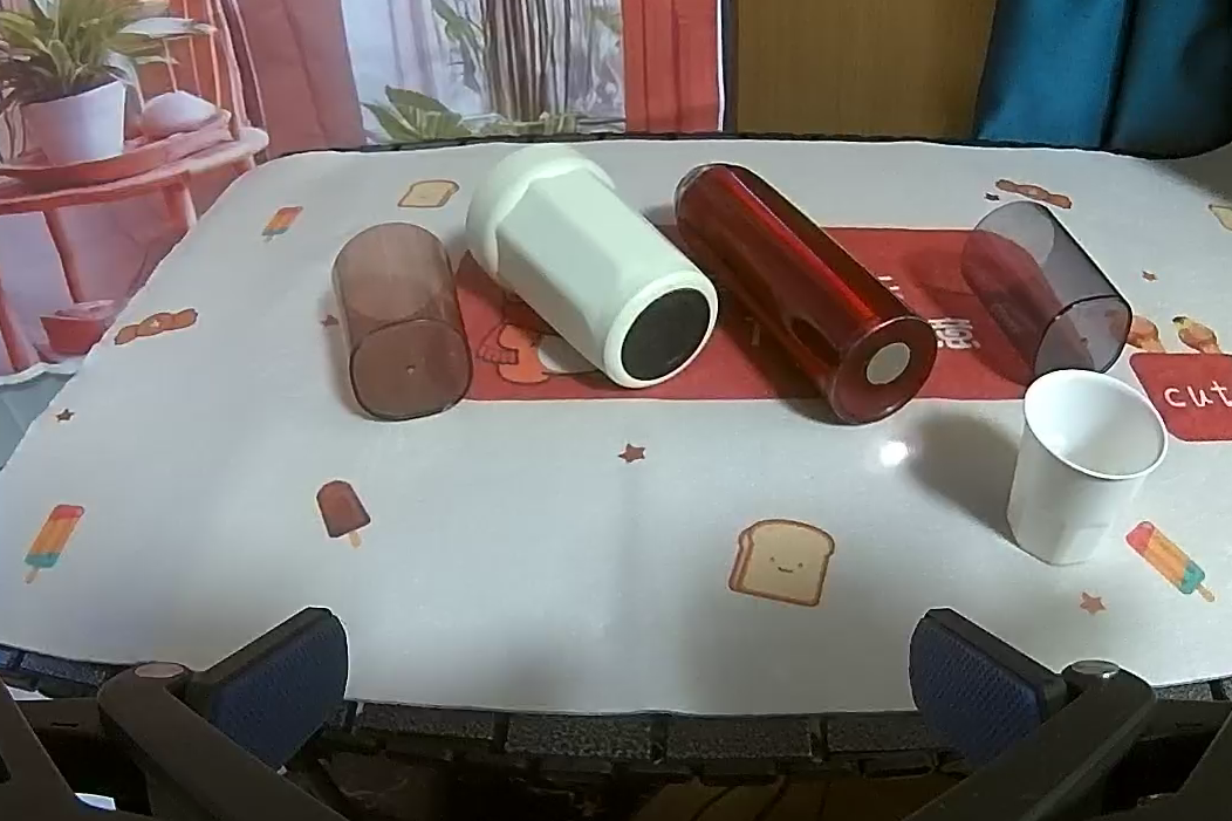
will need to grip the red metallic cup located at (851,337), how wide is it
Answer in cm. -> ~6.0 centimetres
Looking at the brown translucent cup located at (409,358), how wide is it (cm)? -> ~5.8 centimetres
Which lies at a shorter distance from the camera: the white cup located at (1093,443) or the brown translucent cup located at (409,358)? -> The white cup
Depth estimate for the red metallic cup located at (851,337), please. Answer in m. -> ~0.403 metres
